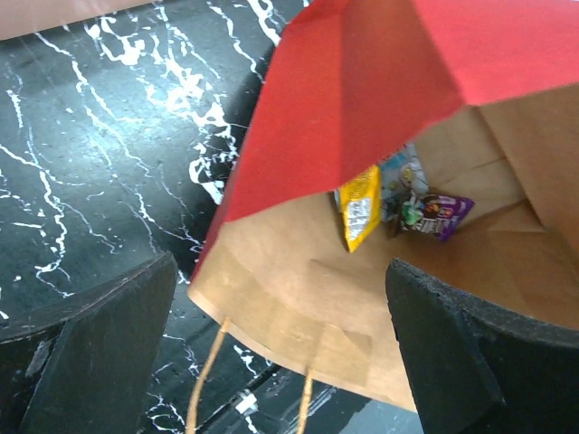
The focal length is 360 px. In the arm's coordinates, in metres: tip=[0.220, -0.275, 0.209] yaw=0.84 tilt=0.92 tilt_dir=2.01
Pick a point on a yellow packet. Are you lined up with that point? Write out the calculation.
Yellow packet: pixel (360, 207)
Where the gripper would land if lowered vertically: (184, 231)
Offset right in the picture ≈ 0.151 m
Offset up in the picture ≈ 0.022 m
Picture right, in the arm's axes = (cos(yaw), sin(yaw)) = (cos(0.84), sin(0.84)) = (0.667, 0.745)
Picture up, in the arm's axes = (-sin(yaw), cos(yaw)) = (-0.745, 0.667)
Move = offset right × picture right + offset up × picture up = 0.151 × (0.667, 0.745) + 0.022 × (-0.745, 0.667) = (0.084, 0.127) m
New position = tip + move = (0.220, -0.275) + (0.084, 0.127) = (0.304, -0.148) m
Length of the move = √(0.084² + 0.127²) = 0.152 m
Lined up (within 0.02 m)? 0.152 ≥ 0.02, so no
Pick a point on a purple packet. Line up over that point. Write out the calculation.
Purple packet: pixel (435, 214)
Where the gripper would land if lowered vertically: (184, 231)
Offset right in the picture ≈ 0.247 m
Offset up in the picture ≈ 0.015 m
Picture right, in the arm's axes = (cos(yaw), sin(yaw)) = (cos(0.84), sin(0.84)) = (0.667, 0.745)
Picture up, in the arm's axes = (-sin(yaw), cos(yaw)) = (-0.745, 0.667)
Move = offset right × picture right + offset up × picture up = 0.247 × (0.667, 0.745) + 0.015 × (-0.745, 0.667) = (0.154, 0.194) m
New position = tip + move = (0.220, -0.275) + (0.154, 0.194) = (0.374, -0.081) m
Length of the move = √(0.154² + 0.194²) = 0.248 m
Lined up already (within 0.02 m)? 0.248 ≥ 0.02, so no
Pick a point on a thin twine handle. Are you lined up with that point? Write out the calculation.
Thin twine handle: pixel (192, 413)
Where the gripper would land if lowered vertically: (184, 231)
Offset right in the picture ≈ 0.005 m
Offset up in the picture ≈ -0.172 m
Picture right, in the arm's axes = (cos(yaw), sin(yaw)) = (cos(0.84), sin(0.84)) = (0.667, 0.745)
Picture up, in the arm's axes = (-sin(yaw), cos(yaw)) = (-0.745, 0.667)
Move = offset right × picture right + offset up × picture up = 0.005 × (0.667, 0.745) + (-0.172) × (-0.745, 0.667) = (0.131, -0.111) m
New position = tip + move = (0.220, -0.275) + (0.131, -0.111) = (0.351, -0.386) m
Length of the move = √(0.131² + (-0.111)²) = 0.172 m
Lined up (within 0.02 m)? 0.172 ≥ 0.02, so no
